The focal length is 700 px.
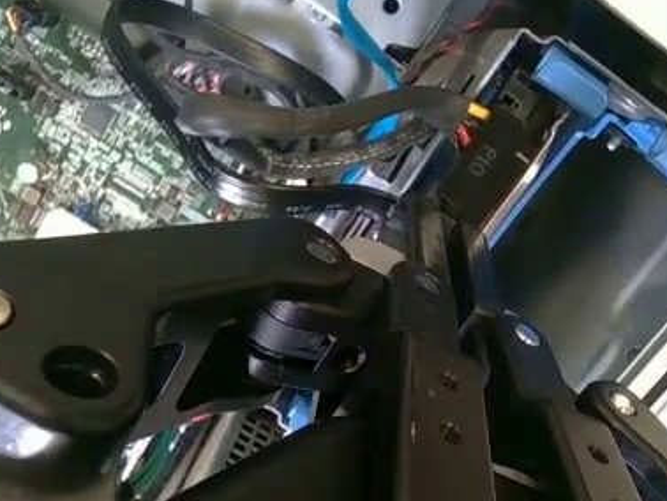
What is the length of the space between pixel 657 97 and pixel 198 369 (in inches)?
4.41

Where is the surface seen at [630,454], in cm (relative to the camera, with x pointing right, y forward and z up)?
(4.6, 10.4, -3.2)

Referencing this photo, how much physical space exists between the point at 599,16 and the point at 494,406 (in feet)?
0.301

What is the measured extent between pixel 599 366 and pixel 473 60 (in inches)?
3.31

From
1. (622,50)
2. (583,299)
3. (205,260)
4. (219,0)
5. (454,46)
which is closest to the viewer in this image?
(205,260)

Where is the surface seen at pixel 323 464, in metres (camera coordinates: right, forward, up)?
(-0.001, 0.081, -0.025)

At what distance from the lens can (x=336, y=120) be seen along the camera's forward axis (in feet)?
0.480

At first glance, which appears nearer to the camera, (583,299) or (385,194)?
(385,194)

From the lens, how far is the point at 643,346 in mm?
161

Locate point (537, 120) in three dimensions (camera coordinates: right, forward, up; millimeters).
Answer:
(47, 158, 30)

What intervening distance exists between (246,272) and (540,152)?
3.55 inches

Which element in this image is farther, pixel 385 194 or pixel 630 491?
pixel 385 194

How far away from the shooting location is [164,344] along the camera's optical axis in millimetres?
94

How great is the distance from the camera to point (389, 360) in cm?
9.6

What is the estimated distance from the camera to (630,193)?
0.704 ft

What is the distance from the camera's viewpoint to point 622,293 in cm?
18.8

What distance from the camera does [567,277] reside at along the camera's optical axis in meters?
0.227

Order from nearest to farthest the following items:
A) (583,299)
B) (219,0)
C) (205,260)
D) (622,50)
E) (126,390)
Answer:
(126,390) → (205,260) → (622,50) → (583,299) → (219,0)

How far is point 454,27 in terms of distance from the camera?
18.8 centimetres

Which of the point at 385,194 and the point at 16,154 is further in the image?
the point at 16,154

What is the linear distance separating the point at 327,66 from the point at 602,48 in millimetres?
164

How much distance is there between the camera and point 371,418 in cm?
9.1

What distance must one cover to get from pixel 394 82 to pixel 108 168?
16.0cm
